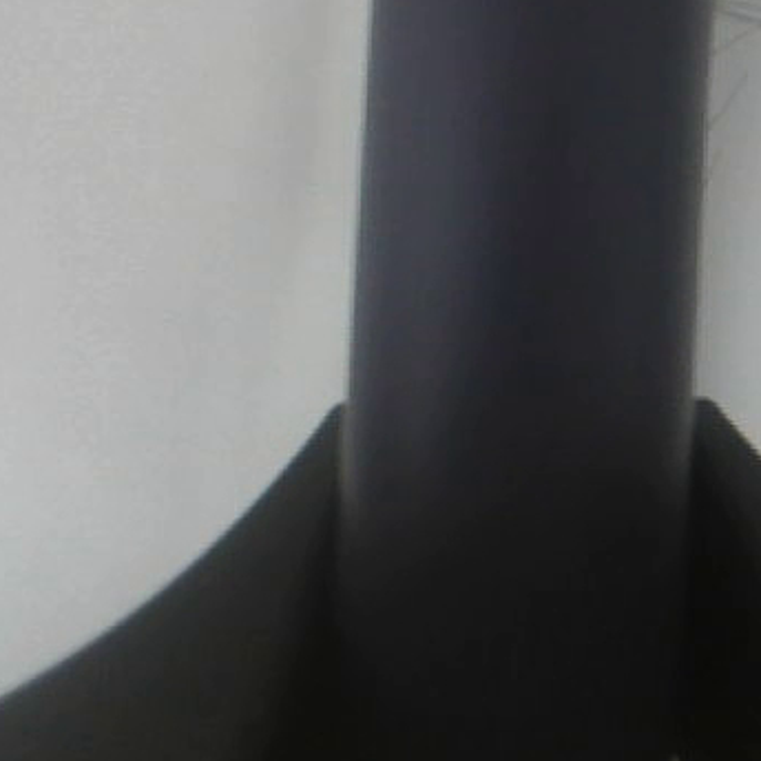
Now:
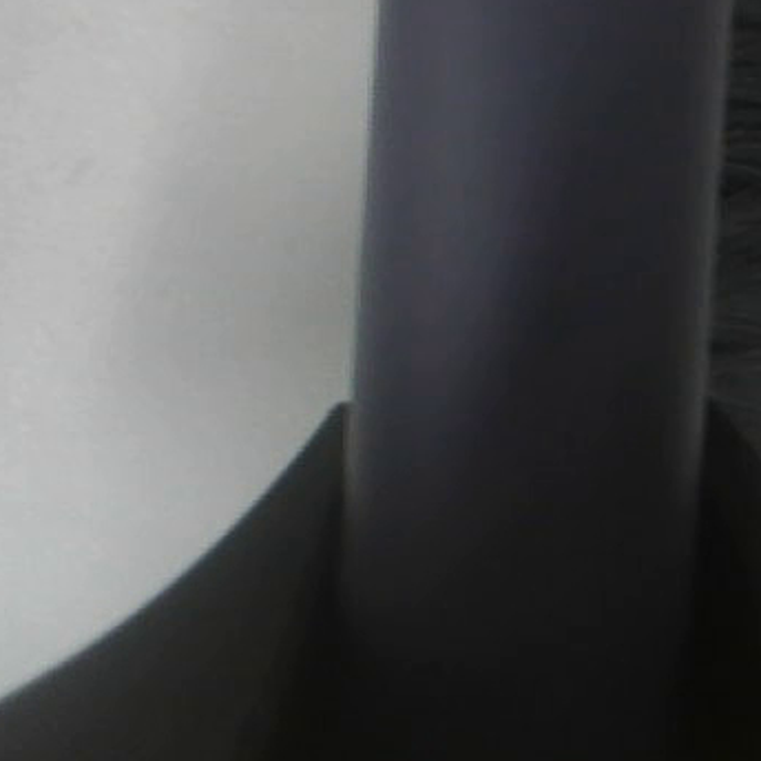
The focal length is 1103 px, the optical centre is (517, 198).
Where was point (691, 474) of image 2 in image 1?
on the gripper
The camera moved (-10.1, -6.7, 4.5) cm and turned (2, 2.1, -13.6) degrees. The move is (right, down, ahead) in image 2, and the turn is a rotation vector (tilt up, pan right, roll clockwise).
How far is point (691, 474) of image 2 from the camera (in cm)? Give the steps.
Match in image 1: it moves with the camera, so can't triangulate
Estimated depth ≈ 9.7 cm
